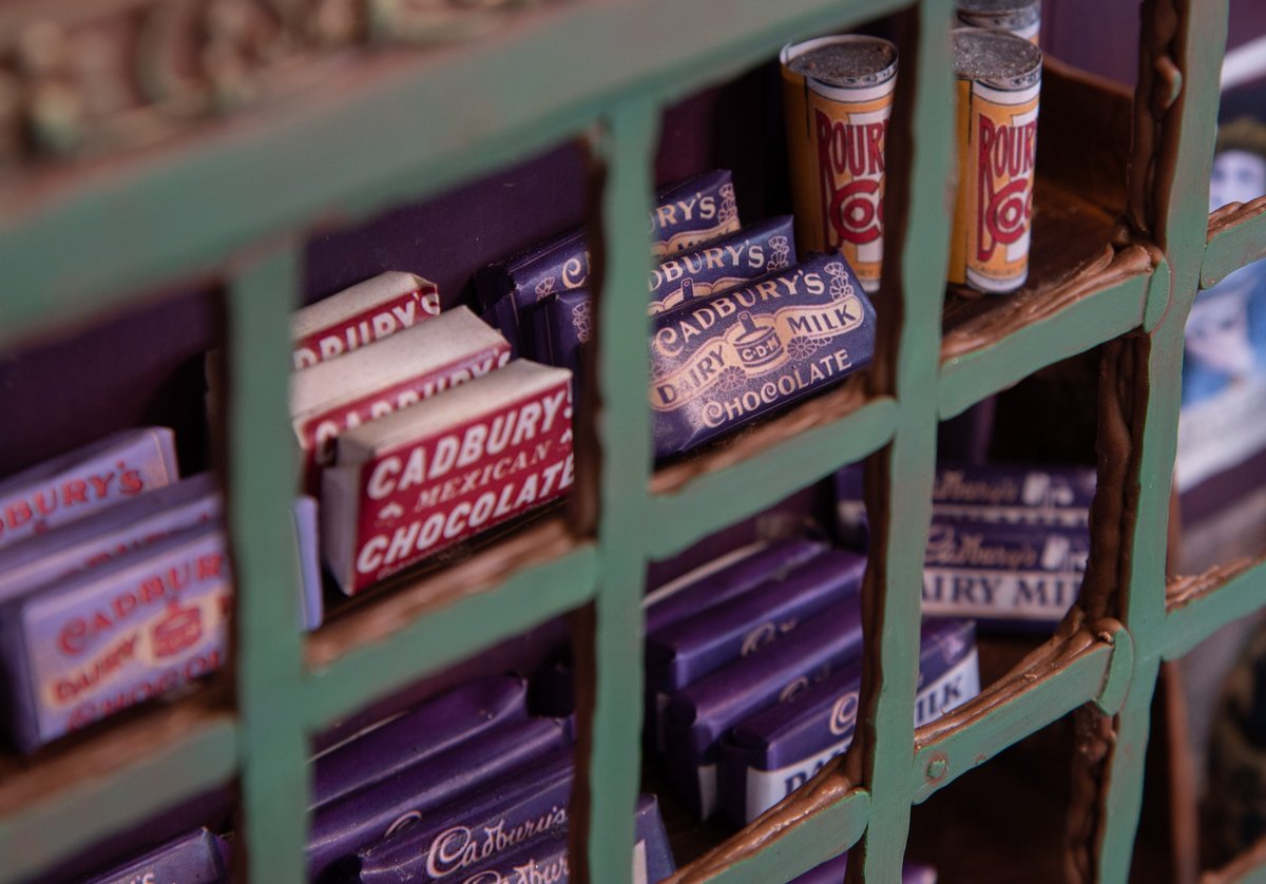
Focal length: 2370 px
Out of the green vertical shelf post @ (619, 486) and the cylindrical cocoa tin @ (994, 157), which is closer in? The green vertical shelf post
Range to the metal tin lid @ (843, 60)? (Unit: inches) Around 6 inches
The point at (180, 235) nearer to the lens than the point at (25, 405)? Yes
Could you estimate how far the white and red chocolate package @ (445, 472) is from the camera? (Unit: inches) Around 5 inches
